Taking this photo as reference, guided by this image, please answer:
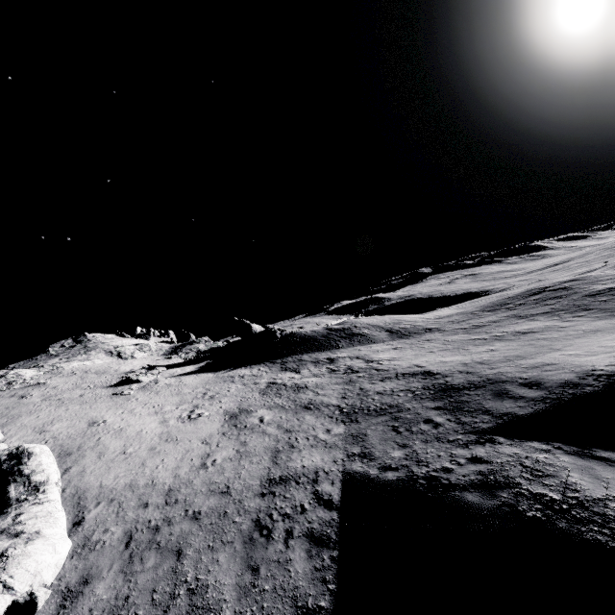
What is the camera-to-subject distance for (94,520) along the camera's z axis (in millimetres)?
9992

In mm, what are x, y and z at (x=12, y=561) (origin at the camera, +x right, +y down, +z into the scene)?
(-7449, 6428, 7777)

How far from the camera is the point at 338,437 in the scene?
40.3 feet

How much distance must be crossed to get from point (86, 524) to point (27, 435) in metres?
11.7

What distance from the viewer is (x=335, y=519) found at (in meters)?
8.10

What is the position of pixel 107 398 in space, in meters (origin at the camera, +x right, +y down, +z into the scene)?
(-15.37, 6.97, 23.59)

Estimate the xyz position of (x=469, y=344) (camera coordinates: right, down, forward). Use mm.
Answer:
(10803, 2468, 20516)

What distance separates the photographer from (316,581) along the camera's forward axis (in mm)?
6559

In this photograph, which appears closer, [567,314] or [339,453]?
[339,453]

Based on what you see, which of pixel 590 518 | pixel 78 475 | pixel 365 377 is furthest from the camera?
pixel 365 377

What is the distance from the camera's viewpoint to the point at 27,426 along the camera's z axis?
62.0 feet

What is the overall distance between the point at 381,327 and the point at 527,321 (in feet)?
47.1

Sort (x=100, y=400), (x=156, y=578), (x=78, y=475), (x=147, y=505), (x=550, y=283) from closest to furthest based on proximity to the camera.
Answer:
1. (x=156, y=578)
2. (x=147, y=505)
3. (x=78, y=475)
4. (x=100, y=400)
5. (x=550, y=283)

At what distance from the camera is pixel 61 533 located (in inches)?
363

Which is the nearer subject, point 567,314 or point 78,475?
point 78,475

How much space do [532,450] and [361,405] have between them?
781cm

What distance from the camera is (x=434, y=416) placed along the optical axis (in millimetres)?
11414

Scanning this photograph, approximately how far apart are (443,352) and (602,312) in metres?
9.23

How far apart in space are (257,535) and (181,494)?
3912mm

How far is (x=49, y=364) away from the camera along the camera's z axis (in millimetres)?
35906

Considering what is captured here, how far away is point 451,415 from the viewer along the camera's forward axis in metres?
11.1

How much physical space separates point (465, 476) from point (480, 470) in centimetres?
41

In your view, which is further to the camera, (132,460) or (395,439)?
(132,460)
